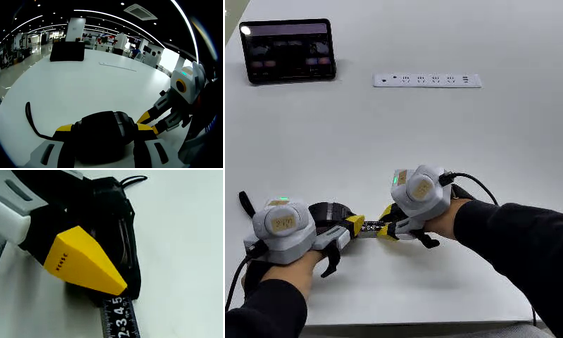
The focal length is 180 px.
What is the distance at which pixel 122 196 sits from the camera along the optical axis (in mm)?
118

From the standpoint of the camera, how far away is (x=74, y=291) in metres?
0.17

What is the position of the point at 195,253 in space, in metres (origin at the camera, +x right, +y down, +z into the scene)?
(0.087, -0.001, 0.175)

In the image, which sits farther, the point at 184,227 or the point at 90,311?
the point at 184,227

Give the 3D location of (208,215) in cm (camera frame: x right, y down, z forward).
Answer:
(13.1, -5.4, 21.7)

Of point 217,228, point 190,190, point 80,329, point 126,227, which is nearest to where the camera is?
point 126,227

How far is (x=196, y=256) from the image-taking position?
0.565ft

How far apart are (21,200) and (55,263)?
0.148 ft

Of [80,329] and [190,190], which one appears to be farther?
[190,190]

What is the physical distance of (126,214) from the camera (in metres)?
0.12

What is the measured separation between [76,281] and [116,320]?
0.04m

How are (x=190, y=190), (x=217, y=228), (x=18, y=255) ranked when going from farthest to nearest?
(x=190, y=190) → (x=18, y=255) → (x=217, y=228)

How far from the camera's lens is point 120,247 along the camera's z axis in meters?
0.12

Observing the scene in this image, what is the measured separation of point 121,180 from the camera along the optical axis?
32.4 cm

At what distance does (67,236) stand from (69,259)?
0.044 ft

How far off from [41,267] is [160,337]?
0.15 metres

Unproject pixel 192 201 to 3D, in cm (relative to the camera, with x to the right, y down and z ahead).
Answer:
(12.0, -8.0, 24.4)

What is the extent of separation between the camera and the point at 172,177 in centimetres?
31.0

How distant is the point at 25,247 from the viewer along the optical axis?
0.11m

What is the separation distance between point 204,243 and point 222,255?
0.99 inches

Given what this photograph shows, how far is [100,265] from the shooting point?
0.347 feet

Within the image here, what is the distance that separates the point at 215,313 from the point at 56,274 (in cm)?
12.8

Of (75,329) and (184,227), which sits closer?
(75,329)
